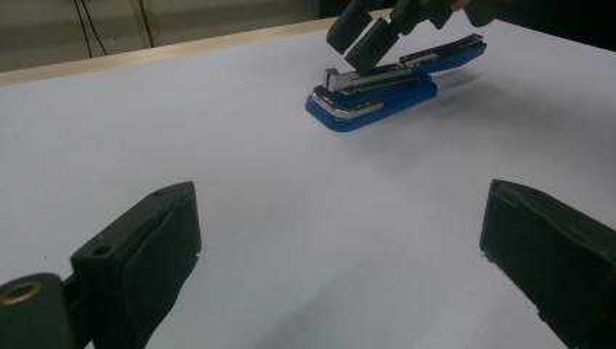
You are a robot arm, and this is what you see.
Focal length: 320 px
Prompt: The surface at (276,133) — depth? In inches, please. Roughly is fine. Tell me briefly.
Response: Roughly 10 inches from the viewpoint.

Prompt: Distance, the surface at (570,138) to the surface at (269,31)? In inches, please. Roughly is fine. Tell me briefly.
Response: ~17 inches

Prompt: From the camera, how far is the surface at (108,166)? In inches, please. Roughly is fine. Answer in a sentence.
Response: That's 9 inches.

